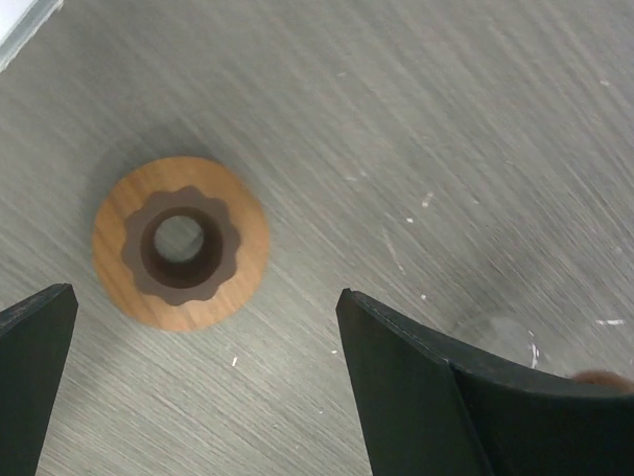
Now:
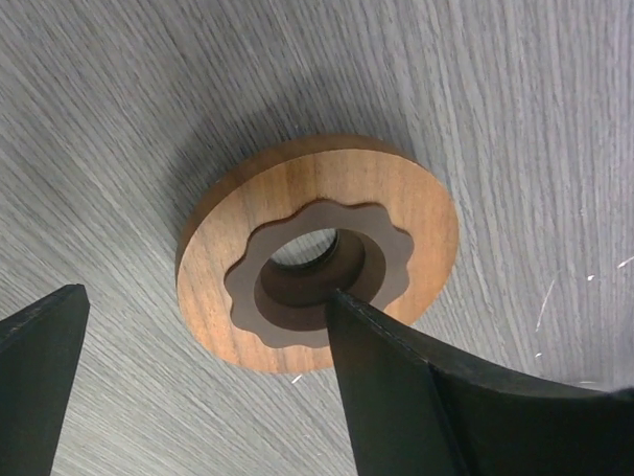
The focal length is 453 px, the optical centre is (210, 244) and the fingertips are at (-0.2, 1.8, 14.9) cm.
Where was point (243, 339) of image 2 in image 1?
[152, 303]
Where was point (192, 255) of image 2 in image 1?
[96, 244]
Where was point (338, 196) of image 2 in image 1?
[166, 188]
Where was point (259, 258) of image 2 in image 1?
[136, 236]
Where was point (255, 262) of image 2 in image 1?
[134, 239]
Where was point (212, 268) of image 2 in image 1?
[111, 251]
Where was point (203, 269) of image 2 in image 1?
[105, 253]
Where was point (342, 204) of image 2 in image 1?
[171, 192]
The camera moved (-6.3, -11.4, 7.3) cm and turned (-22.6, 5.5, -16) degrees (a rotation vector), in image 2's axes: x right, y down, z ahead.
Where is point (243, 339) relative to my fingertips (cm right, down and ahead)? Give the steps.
Match in image 1: (152, 303)
Lens distortion: small
With the camera's turn undone = (152, 303) rotated by (22.6, -5.5, 16) degrees = (115, 97)
Parallax in y = 97 − 339 = -242 px
Pixels from centre = 97 − 244 = -147 px
Depth = (focal length × move down − pixels from centre × move ahead) / parallax = (453 × (-11.4) − (-147) × 7.3) / (-242) = (-5164.2 − (-1073.1)) / (-242) = -4091.1 / (-242) = 16.9 cm
Right of the camera = (x − centre x) × depth / focal length = (243 − 210) × 16.9 / 453 = 1.2 cm
Down from the camera = (y − centre y) × depth / focal length = (339 − 244) × 16.9 / 453 = 3.5 cm
Offset = (right, down, depth) − fingertips = (1.2, 3.5, 16.9) − (-0.2, 1.8, 14.9) = (1.4, 1.7, 2.0) cm
Between the fingers? no
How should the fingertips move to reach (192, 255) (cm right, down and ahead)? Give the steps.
Match in image 1: (96, 244)
Lens distortion: small
With the camera's turn undone = (96, 244) rotated by (22.6, -5.5, 16) degrees = (67, 11)
Parallax in y = 11 − 255 = -244 px
Pixels from centre = 11 − 244 = -233 px
Depth = (focal length × move down − pixels from centre × move ahead) / parallax = (453 × (-11.4) − (-233) × 7.3) / (-244) = (-5164.2 − (-1700.9)) / (-244) = -3463.3 / (-244) = 14.2 cm
Right of the camera = (x − centre x) × depth / focal length = (192 − 210) × 14.2 / 453 = -0.6 cm
Down from the camera = (y − centre y) × depth / focal length = (255 − 244) × 14.2 / 453 = 0.3 cm
Offset = (right, down, depth) − fingertips = (-0.6, 0.3, 14.2) − (-0.2, 1.8, 14.9) = (-0.4, -1.5, -0.7) cm
Between the fingers? maybe
